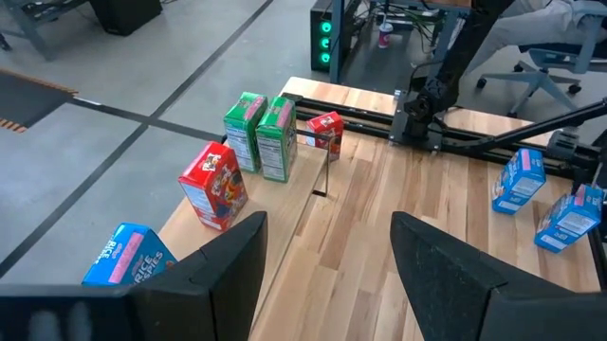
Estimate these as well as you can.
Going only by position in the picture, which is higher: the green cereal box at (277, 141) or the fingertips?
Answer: the green cereal box at (277, 141)
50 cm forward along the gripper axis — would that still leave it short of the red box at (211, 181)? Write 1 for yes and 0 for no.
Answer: 0
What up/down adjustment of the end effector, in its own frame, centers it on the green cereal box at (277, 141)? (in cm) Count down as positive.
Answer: 5.5
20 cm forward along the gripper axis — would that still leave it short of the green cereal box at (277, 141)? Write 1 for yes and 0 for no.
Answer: 1
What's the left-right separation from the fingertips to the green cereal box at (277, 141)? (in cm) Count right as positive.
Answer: -5.2
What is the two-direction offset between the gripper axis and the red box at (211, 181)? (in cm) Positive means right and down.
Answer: (-13.0, 8.8)
